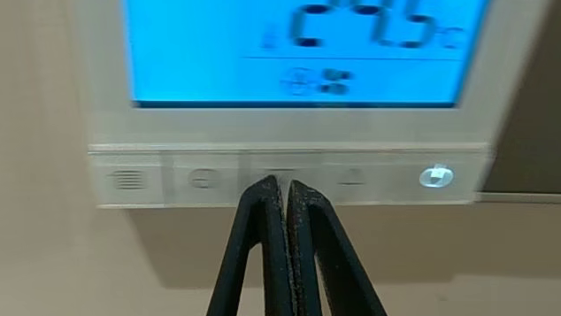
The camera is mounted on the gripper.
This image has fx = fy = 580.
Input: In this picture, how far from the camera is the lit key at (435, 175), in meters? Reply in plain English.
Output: The camera is separated from the lit key at (435, 175) by 0.13 meters.
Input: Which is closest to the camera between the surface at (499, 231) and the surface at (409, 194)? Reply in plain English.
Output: In the depth comparison of the surface at (499, 231) and the surface at (409, 194), the closer one is the surface at (409, 194).
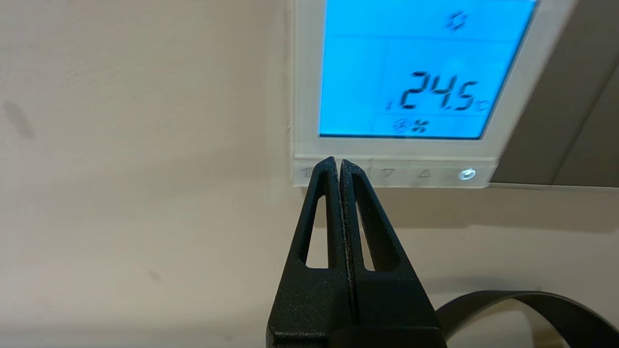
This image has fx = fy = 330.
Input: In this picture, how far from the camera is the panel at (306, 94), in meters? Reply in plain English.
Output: The camera is separated from the panel at (306, 94) by 0.12 meters.
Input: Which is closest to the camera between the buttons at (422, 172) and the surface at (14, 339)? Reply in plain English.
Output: In the depth comparison of the buttons at (422, 172) and the surface at (14, 339), the closer one is the buttons at (422, 172).
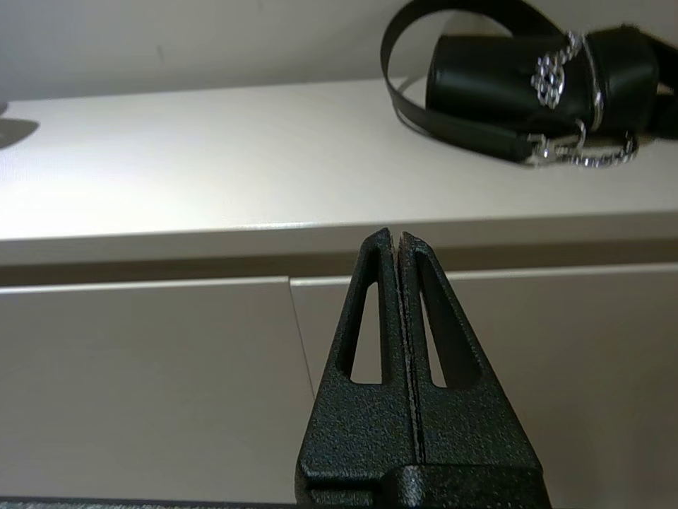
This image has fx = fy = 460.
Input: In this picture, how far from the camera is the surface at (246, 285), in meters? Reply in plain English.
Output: The camera is separated from the surface at (246, 285) by 0.36 meters.
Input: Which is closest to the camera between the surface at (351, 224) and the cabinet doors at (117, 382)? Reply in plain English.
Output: In the depth comparison of the surface at (351, 224) and the cabinet doors at (117, 382), the closer one is the surface at (351, 224).
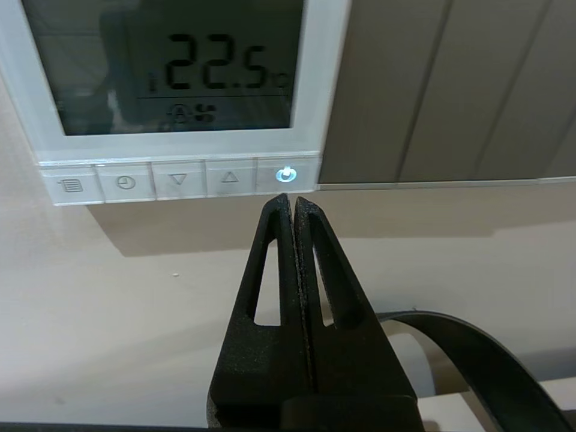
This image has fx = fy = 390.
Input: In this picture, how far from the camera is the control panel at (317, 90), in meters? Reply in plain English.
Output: The camera is separated from the control panel at (317, 90) by 0.11 meters.
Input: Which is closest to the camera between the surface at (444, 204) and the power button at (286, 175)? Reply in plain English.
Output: In the depth comparison of the surface at (444, 204) and the power button at (286, 175), the closer one is the power button at (286, 175).
